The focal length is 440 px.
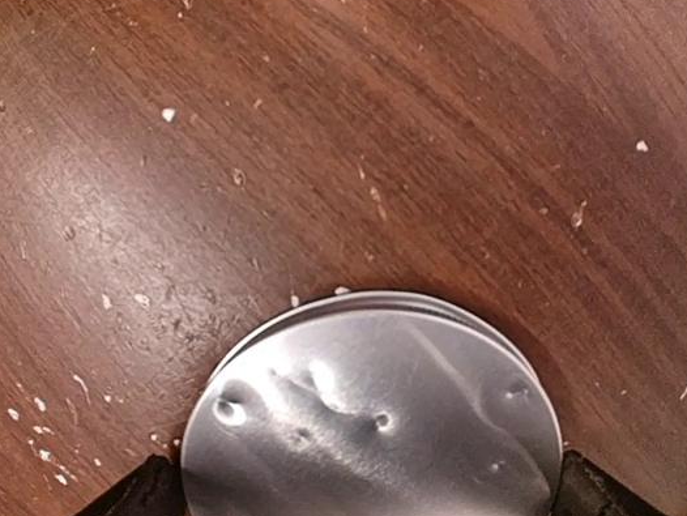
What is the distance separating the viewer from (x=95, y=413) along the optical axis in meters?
0.097

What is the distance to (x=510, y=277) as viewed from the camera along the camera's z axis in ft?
0.297

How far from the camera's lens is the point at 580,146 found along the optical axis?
0.286ft

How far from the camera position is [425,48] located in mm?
86

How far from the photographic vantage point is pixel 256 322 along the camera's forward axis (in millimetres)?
93

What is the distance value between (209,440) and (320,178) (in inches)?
2.33

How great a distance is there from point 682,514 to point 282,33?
0.179 m

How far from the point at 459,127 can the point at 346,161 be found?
0.025 metres

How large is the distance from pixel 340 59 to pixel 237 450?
3.30 inches

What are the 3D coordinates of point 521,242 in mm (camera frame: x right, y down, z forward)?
(38, -3, 90)

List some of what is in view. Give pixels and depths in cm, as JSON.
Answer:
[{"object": "flat metal lid", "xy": [371, 429], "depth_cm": 8.3}]

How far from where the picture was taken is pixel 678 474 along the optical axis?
0.095 metres

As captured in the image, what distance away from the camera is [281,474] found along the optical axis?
84mm

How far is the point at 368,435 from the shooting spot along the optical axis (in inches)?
3.26

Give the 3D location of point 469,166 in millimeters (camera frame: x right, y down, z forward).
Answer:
(26, -19, 88)
